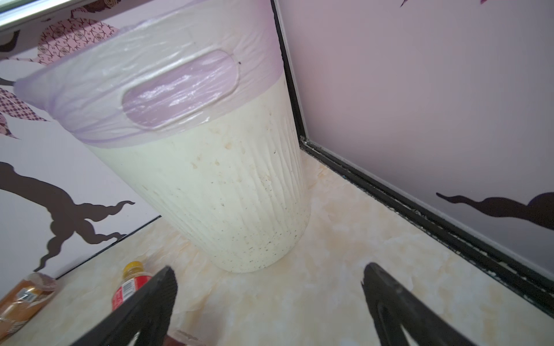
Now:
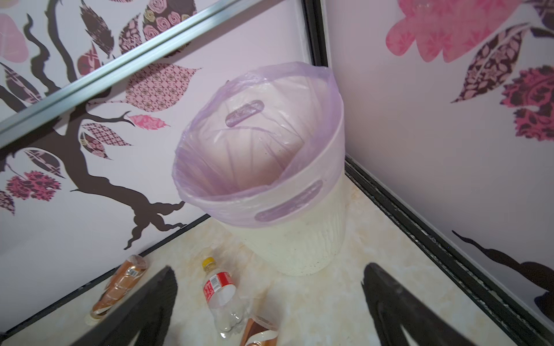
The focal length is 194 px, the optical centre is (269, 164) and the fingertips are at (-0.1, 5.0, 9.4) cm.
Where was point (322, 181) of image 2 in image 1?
[231, 58]
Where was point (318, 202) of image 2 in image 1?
[238, 106]
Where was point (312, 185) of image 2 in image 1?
[214, 57]
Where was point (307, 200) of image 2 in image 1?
[213, 86]
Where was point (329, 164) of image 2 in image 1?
[241, 29]
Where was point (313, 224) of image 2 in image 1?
[238, 150]
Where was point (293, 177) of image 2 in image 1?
[168, 15]
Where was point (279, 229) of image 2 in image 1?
[178, 146]
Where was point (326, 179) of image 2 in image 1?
[240, 62]
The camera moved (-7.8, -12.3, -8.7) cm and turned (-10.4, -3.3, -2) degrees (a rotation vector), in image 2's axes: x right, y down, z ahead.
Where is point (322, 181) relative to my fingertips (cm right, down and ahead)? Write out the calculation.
In image 1: (231, 58)
Lens distortion: small
With the camera's turn undone = (231, 58) rotated by (10.4, 3.3, 2) degrees = (243, 7)
Disparity in y = 7 - 181 = -174 px
Pixels from centre = 7 - 164 = -157 px
Depth = (focal length * move down - pixels from centre * move ahead) / disparity = (194 * (-12.3) - (-157) * (-8.7)) / (-174) = (-2386.2 - 1365.9) / (-174) = -3752.1 / (-174) = 21.6 cm
Right of the camera = (x - centre x) * depth / focal length = (322 - 269) * 21.6 / 194 = 5.9 cm
Down from the camera = (y - centre y) * depth / focal length = (181 - 164) * 21.6 / 194 = 1.9 cm
From the fingertips = (right, down, depth) - fingertips = (5.9, 1.9, 21.6) - (-0.1, 5.0, 9.4) = (6.0, -3.1, 12.2) cm
If I closed now, would that point be between the fingertips? no
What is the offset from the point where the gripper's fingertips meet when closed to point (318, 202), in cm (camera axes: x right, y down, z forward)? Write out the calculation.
In image 1: (238, 106)
Lens distortion: small
With the camera's turn undone = (238, 106) rotated by (10.4, 3.3, 2) degrees = (250, 65)
Disparity in y = 65 - 202 = -137 px
Pixels from centre = 65 - 164 = -99 px
Depth = (focal length * move down - pixels from centre * move ahead) / disparity = (194 * (-12.3) - (-99) * (-8.7)) / (-137) = (-2386.2 - 861.3) / (-137) = -3247.5 / (-137) = 23.7 cm
Right of the camera ≈ 6.1 cm
Down from the camera ≈ 4.3 cm
From the fingertips = (right, down, depth) - fingertips = (6.1, 4.3, 23.7) - (-0.1, 5.0, 9.4) = (6.2, -0.7, 14.3) cm
If I closed now, would that point be between the fingertips? no
